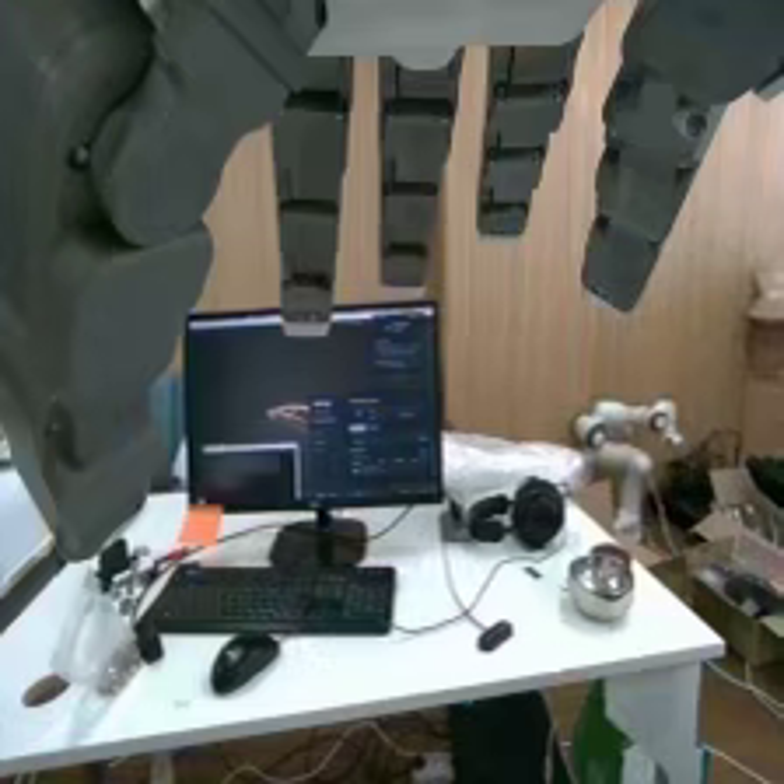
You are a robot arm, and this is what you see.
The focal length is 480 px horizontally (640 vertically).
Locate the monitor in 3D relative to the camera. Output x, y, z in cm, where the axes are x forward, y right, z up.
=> (101.6, -11.0, -4.5)
